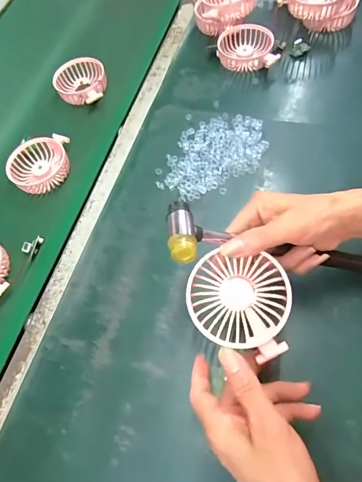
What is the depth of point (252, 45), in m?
0.572
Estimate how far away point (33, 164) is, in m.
0.526
